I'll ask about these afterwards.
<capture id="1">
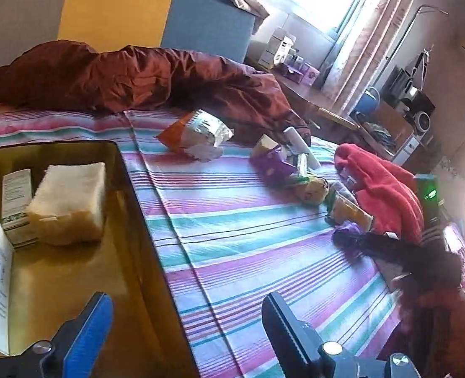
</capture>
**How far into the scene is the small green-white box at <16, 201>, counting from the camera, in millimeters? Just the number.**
158

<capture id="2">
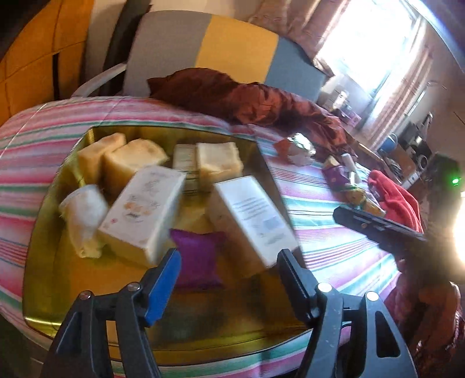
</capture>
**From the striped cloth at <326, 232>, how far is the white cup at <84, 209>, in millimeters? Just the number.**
354

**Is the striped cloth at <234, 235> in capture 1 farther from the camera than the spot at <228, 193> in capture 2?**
yes

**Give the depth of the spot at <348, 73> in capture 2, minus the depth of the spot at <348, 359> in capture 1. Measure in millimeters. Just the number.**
878

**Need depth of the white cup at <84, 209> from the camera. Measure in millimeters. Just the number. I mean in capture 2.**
135

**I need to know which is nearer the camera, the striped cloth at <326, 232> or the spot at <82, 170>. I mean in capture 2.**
spot at <82, 170>

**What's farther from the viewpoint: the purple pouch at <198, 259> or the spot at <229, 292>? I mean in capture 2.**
spot at <229, 292>

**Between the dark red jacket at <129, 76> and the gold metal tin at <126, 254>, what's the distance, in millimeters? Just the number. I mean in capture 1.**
274

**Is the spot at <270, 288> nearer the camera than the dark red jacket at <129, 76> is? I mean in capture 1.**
yes

